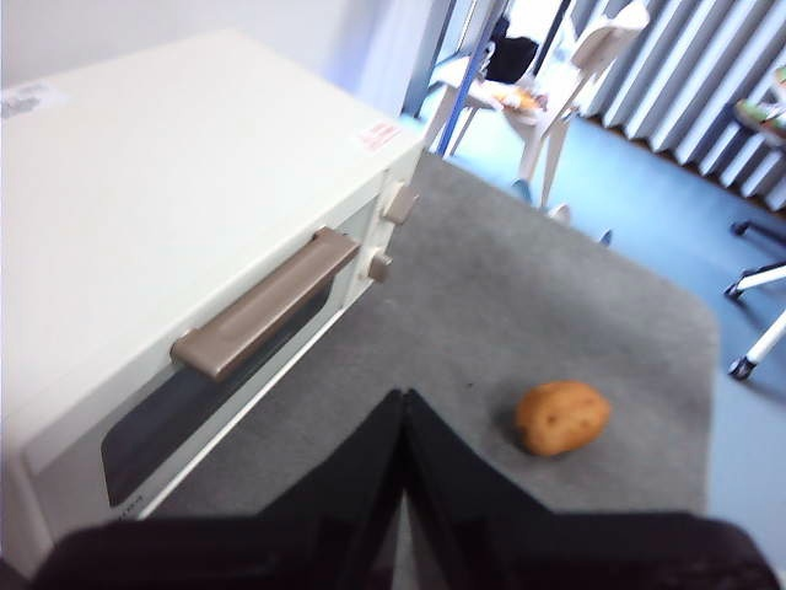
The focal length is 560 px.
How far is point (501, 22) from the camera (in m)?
1.78
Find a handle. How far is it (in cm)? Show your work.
Location: (268, 301)
Edges: (254, 286), (283, 323)
Size in pixels = √((283 - 254)² + (323 - 286)²) = 47 px
Real size ≈ 2.7 cm
Depth = focal length × real size / size in pixels = 560 × 2.7 / 47 = 32.2 cm
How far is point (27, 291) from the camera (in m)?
0.25
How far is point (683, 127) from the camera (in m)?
2.98
